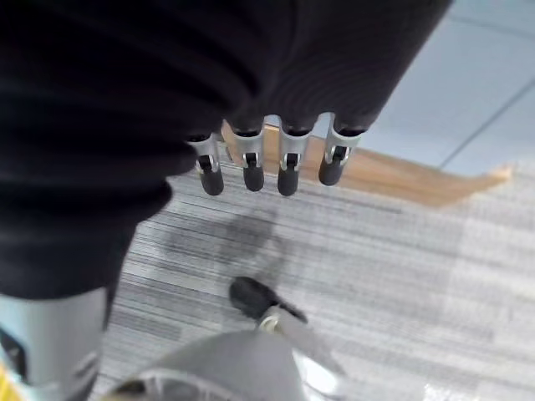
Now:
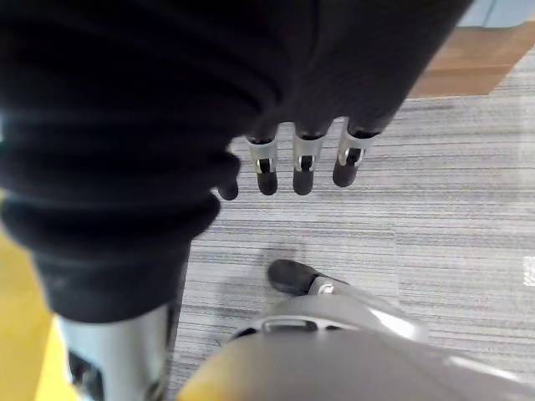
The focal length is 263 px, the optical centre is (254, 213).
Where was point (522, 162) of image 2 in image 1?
[451, 287]
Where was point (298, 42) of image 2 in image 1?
on the gripper
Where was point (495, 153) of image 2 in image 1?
[428, 272]
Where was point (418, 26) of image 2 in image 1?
on the gripper
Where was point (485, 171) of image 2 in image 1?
[415, 288]
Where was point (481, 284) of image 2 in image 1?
out of view
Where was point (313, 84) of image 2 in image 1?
on the gripper
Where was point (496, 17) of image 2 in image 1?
[449, 167]
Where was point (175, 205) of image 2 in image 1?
on the gripper
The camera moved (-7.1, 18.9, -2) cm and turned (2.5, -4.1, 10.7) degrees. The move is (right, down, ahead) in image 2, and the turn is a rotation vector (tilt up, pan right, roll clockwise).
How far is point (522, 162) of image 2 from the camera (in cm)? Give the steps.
Match in image 1: (451, 287)
Lens distortion: small
With the camera's turn undone = (451, 287) rotated by (-2.5, 4.1, -10.7) degrees = (497, 262)
Disparity in y = 262 − 162 = 100 px
Pixels from centre = 262 − 213 = 49 px
Depth = (focal length × move down − pixels from centre × move ahead) ÷ disparity = (263 × 18.9 − 49 × (-2)) ÷ 100 = (4970.7 − (-98)) ÷ 100 = 5068.7 ÷ 100 = 50.7 cm
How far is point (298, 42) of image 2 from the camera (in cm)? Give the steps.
Match in image 1: it moves with the camera, so can't triangulate
Depth by eye ≈ 6.2 cm
